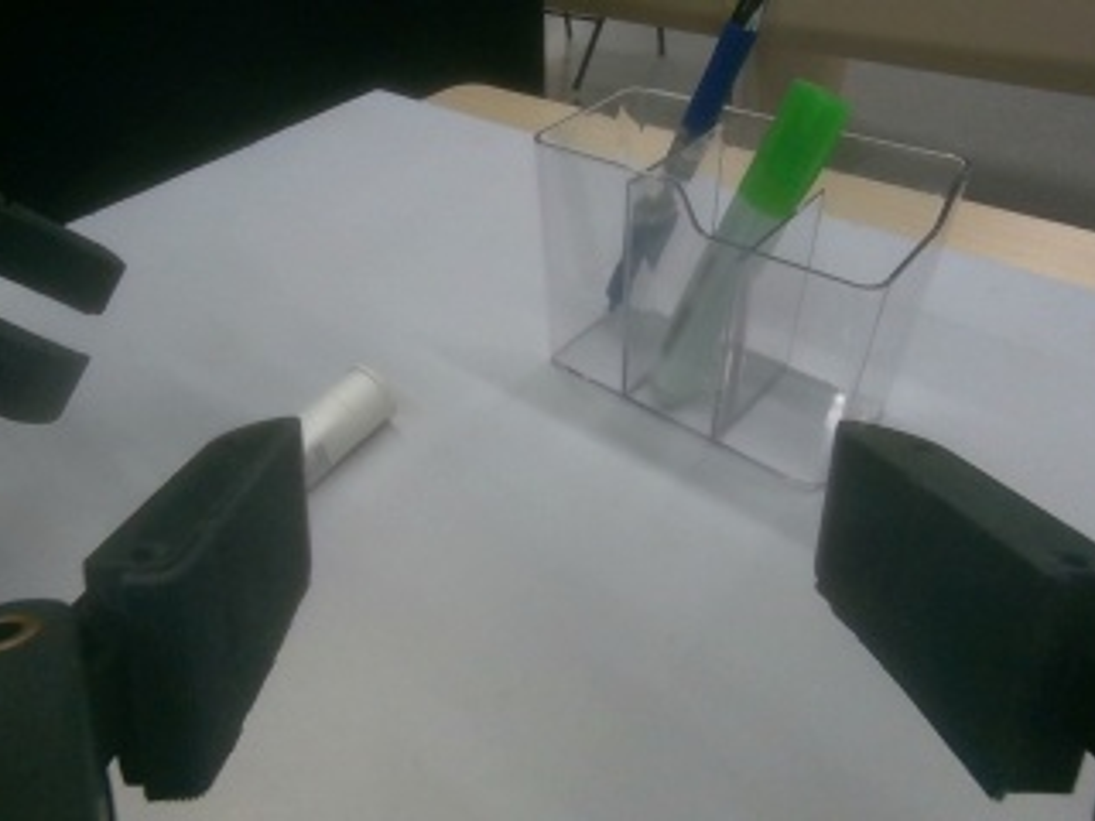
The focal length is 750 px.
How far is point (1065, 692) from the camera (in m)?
0.067
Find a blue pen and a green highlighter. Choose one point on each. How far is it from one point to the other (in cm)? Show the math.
Blue pen: at (655, 213), depth ≈ 24.1 cm
Green highlighter: at (792, 159), depth ≈ 23.9 cm
Offset across the image ≈ 4.7 cm
Depth offset = 24.1 - 23.9 = 0.2 cm
Straight-line distance = √(offset across the image² + depth offset²) = √(4.7² + 0.2²) = 4.7 cm
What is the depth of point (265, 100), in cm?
101.9
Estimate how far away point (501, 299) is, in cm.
37.0
